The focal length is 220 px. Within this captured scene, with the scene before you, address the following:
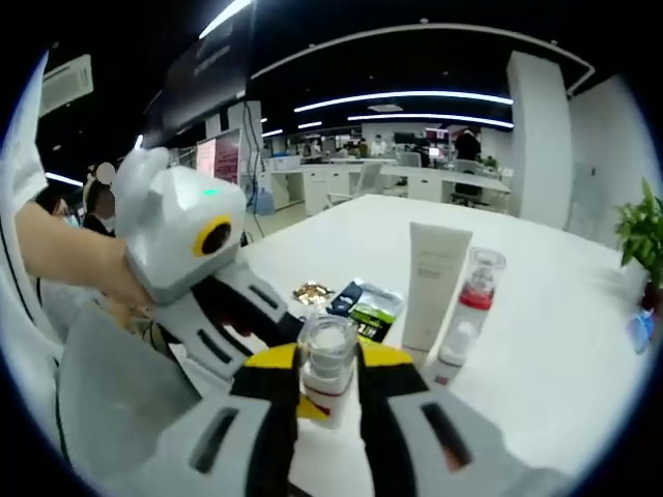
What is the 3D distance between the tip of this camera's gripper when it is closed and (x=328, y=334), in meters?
0.027

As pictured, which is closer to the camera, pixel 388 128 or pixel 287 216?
pixel 287 216

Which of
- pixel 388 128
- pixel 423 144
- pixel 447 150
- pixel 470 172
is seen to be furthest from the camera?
pixel 388 128

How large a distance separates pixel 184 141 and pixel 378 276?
5889 millimetres

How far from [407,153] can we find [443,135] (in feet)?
4.381

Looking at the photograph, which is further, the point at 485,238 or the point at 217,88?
the point at 485,238

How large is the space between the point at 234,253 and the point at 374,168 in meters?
2.100

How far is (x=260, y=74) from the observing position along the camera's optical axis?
2736 mm

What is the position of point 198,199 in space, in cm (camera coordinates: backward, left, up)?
(-9.0, 6.3, 2.3)

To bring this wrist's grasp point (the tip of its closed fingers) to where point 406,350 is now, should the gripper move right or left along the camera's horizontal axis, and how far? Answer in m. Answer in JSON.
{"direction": "right", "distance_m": 0.086}

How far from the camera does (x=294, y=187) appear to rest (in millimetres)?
3898

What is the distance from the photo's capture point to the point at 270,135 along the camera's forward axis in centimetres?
510.6

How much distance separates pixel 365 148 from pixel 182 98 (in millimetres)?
4991

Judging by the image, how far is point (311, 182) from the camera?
2.997 metres

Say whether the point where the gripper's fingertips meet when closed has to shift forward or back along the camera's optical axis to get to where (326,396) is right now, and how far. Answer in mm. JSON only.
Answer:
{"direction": "back", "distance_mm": 21}

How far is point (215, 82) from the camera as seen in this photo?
411 millimetres

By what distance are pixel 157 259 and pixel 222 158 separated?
0.681 metres

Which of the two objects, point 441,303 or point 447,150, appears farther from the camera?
point 447,150

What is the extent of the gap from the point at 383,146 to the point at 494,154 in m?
3.224

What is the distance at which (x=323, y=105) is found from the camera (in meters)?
4.667

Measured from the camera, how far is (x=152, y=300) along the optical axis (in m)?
0.096

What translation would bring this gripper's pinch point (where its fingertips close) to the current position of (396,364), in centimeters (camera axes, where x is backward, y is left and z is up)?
(4.5, -1.8, 0.3)

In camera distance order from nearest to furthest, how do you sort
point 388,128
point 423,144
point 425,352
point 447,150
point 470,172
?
point 425,352, point 470,172, point 447,150, point 423,144, point 388,128

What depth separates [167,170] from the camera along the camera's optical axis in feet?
0.298

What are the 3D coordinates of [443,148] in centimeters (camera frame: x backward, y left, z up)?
(-401.4, -256.2, 222.1)

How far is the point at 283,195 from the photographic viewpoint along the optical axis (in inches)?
149.80

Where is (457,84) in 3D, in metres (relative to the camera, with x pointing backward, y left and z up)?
(-2.926, -2.640, 3.375)
